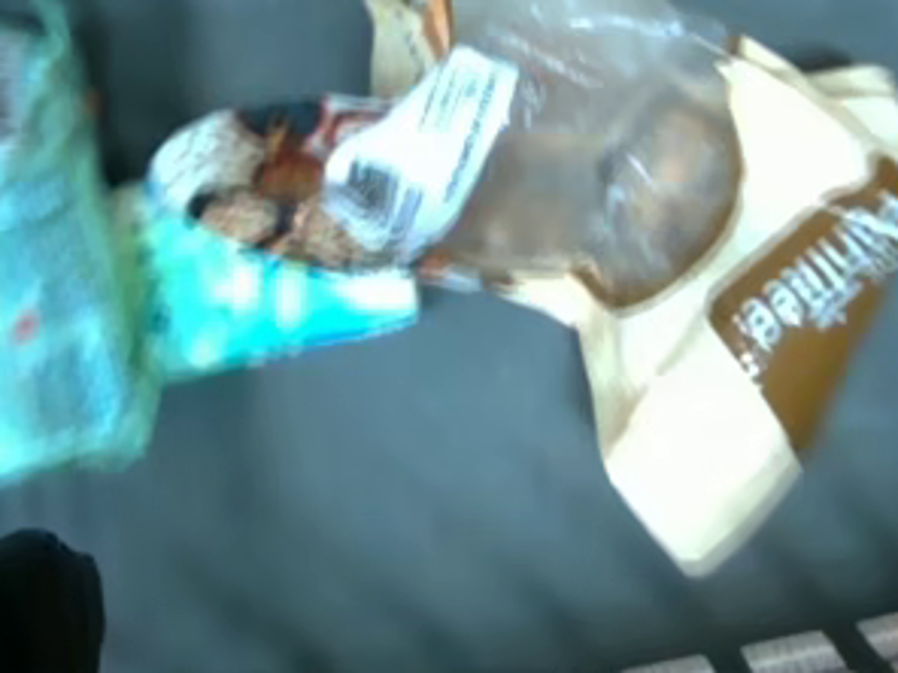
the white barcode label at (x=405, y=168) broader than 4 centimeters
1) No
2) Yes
1
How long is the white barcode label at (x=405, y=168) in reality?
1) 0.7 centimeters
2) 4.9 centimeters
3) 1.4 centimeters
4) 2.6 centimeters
2
